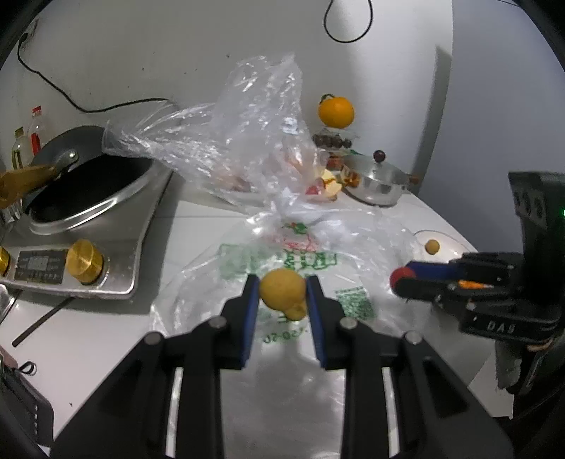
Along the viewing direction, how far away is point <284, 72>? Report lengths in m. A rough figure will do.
Roughly 0.28 m
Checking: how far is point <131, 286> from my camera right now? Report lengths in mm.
Roughly 155 mm
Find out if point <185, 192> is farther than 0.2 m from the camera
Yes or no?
Yes
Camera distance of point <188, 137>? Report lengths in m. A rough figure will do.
Roughly 0.35 m
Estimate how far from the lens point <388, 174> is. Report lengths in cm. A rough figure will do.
Roughly 47 cm
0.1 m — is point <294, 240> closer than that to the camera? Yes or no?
No
